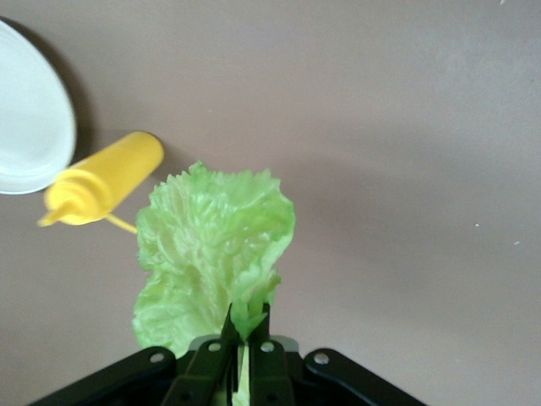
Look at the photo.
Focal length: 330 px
[INFO] viewer distance to pixel (265,337) (inches): 5.1
[INFO] can see the lettuce leaf: yes
[INFO] pixel (286,387)/pixel (417,302) farther from lens: pixel (417,302)
[INFO] tape in view: no
